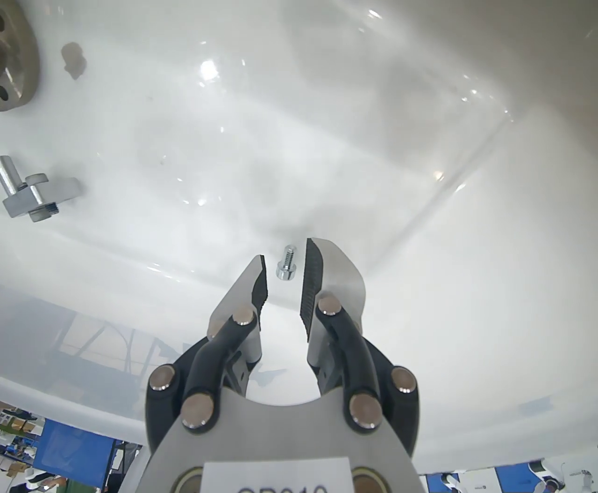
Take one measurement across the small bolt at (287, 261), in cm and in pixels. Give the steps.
Actual span: about 2.4 cm
Edge pixels: (284, 280), (291, 245)
Span in pixels = sqrt((291 - 284)^2 + (280 - 245)^2) = 36 px
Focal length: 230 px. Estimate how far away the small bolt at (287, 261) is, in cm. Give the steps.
Depth = focal length * actual span / span in pixels = 230 * 2.4 / 36 = 15.3 cm
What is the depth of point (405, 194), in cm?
12.4
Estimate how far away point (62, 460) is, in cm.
80.7
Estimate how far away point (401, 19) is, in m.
0.078
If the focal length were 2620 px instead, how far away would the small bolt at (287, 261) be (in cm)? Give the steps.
Depth = focal length * actual span / span in pixels = 2620 * 2.4 / 36 = 174.7 cm
